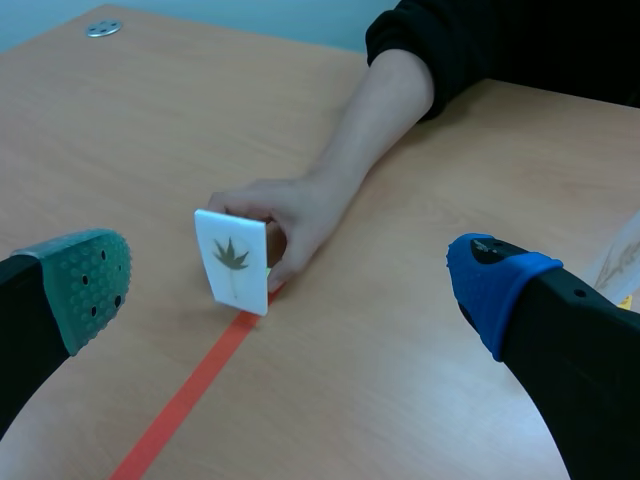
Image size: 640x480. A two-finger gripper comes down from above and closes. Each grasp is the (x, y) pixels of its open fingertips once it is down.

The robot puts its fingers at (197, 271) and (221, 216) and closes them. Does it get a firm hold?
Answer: Yes

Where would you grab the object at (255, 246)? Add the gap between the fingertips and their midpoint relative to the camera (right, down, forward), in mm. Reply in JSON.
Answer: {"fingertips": [[198, 269], [269, 224]], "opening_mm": 68, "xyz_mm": [-75, 7, 321]}

